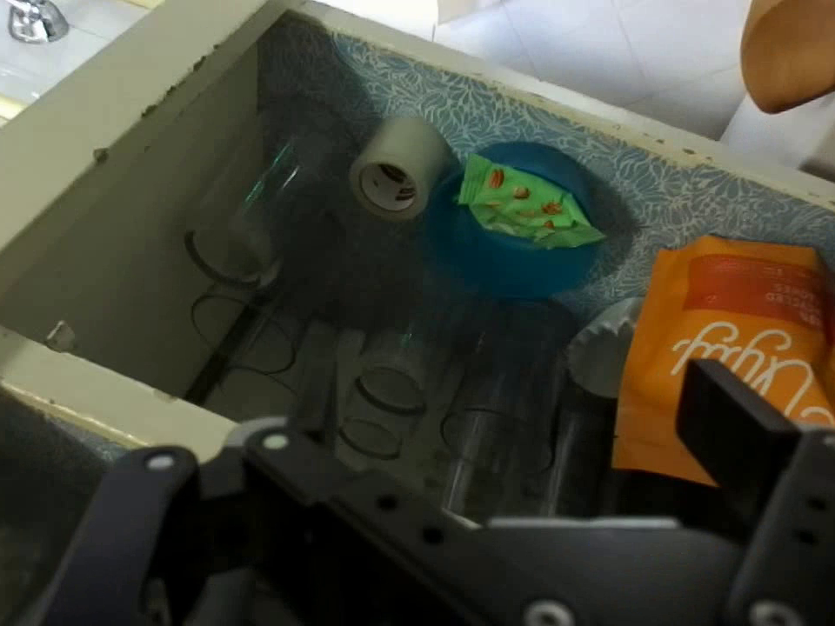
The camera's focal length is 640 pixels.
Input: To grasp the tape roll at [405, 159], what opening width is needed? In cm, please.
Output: 5.4 centimetres
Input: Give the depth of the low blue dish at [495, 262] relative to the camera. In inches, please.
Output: 18.3 inches
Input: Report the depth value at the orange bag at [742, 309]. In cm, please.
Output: 38.8 centimetres
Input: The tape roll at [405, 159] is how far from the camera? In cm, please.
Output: 42.7 centimetres
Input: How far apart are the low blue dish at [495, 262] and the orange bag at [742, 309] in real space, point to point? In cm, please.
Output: 16.1 centimetres
